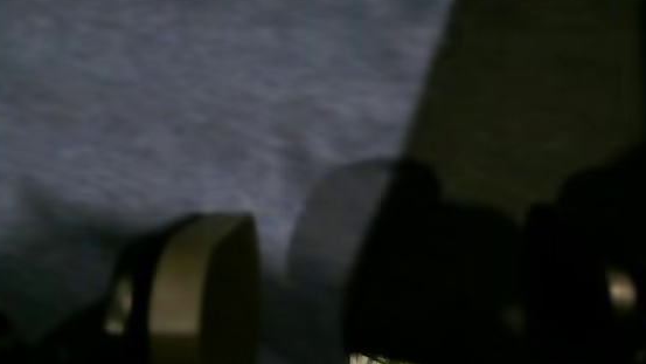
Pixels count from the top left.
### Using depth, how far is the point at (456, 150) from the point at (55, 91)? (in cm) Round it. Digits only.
10

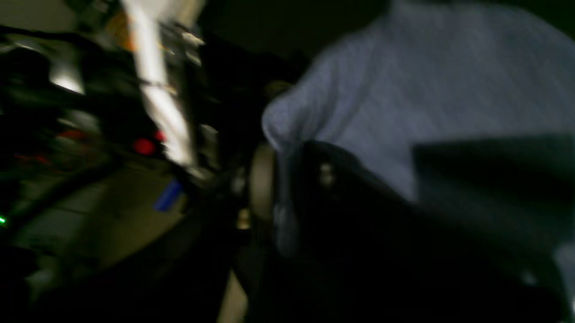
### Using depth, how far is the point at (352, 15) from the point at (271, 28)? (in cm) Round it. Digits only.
10

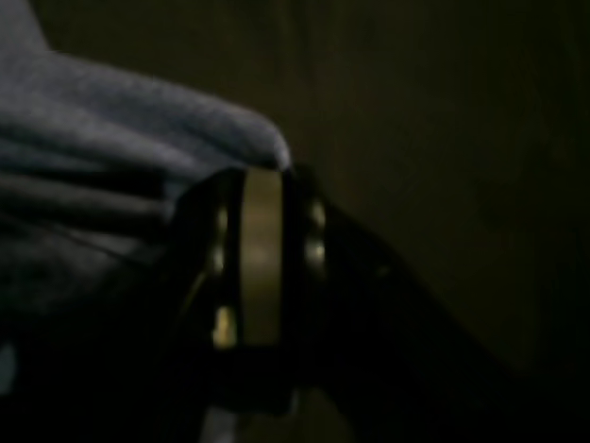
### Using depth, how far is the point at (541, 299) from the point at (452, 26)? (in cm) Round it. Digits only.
17

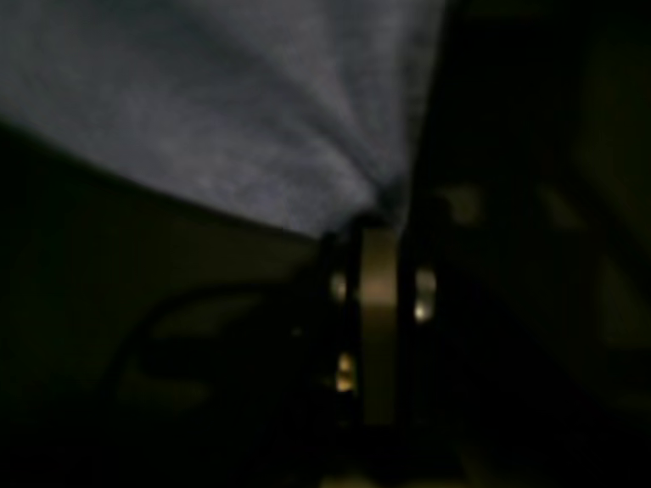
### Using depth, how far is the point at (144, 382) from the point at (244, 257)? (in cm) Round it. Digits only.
5

